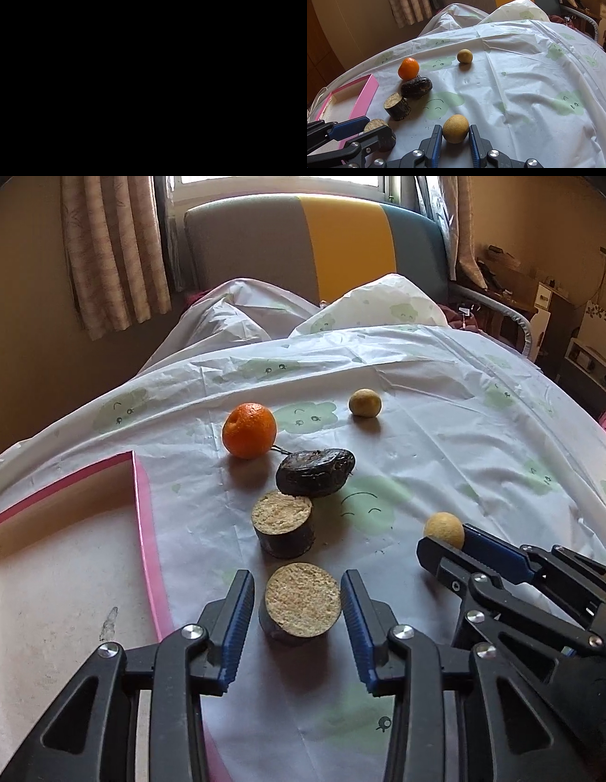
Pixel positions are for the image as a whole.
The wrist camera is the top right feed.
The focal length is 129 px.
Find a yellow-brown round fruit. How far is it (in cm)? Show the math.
Pixel: (456, 131)
Opposite edges: (447, 141), (464, 116)
Span in pixels = sqrt((464 - 447)**2 + (141 - 116)**2) = 30 px
Physical span ~ 2.8 cm
Depth = focal length * physical span / span in pixels = 129 * 2.8 / 30 = 12.0 cm
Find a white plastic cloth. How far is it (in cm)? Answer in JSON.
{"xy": [529, 79], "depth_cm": 15.6}
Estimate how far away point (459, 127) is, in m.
0.112
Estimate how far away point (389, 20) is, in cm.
94.0
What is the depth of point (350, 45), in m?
1.051
